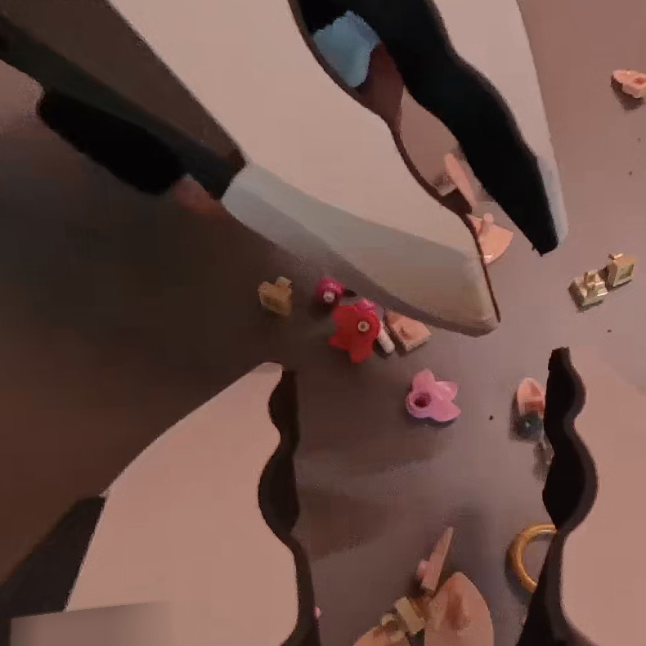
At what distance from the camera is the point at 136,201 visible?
0.21 metres

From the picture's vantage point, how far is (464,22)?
12.7cm

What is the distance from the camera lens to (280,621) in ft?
0.23

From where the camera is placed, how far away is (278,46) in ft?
0.37

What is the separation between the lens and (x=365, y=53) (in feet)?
0.51

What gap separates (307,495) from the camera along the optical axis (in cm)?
16.1

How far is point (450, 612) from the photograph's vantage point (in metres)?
0.14

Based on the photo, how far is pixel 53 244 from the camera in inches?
8.00

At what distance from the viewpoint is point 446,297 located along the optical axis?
4.83 inches
